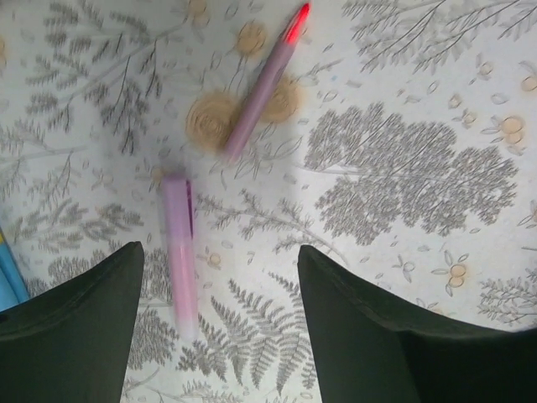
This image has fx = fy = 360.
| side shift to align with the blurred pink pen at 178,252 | Left 3.1 cm |
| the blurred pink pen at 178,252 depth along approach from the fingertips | 4.8 cm |
